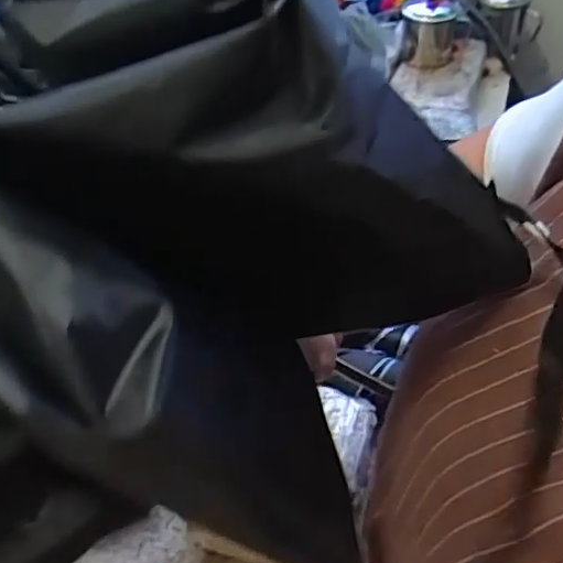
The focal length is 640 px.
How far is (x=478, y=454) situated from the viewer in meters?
0.243

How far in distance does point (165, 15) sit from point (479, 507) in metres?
0.200

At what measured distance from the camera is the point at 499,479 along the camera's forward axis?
0.230 metres

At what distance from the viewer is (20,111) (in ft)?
0.636

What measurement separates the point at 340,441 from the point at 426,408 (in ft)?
0.822

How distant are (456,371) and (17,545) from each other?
18.0 cm

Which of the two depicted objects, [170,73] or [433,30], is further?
[433,30]

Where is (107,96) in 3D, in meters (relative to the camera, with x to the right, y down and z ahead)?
(-0.052, -0.055, 0.189)

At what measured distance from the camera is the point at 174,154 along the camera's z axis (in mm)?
189

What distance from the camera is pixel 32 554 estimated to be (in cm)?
24.7

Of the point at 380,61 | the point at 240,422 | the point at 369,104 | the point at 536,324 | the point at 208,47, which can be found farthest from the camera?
the point at 380,61

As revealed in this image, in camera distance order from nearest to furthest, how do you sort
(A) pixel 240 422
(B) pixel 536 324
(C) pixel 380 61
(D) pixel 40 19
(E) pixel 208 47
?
(E) pixel 208 47
(D) pixel 40 19
(B) pixel 536 324
(A) pixel 240 422
(C) pixel 380 61

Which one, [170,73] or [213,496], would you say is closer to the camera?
[170,73]

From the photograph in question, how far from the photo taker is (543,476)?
212 mm

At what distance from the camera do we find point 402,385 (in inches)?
12.34

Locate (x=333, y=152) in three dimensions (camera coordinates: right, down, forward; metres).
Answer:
(0.016, -0.040, 0.197)

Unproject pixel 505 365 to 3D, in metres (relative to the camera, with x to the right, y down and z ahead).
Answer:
(0.087, 0.032, 0.251)

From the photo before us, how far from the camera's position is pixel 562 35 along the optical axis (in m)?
1.230

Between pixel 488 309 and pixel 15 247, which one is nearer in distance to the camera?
pixel 15 247

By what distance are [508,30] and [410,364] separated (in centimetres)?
99.2

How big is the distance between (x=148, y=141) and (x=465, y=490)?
6.66 inches

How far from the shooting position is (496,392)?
0.817 feet
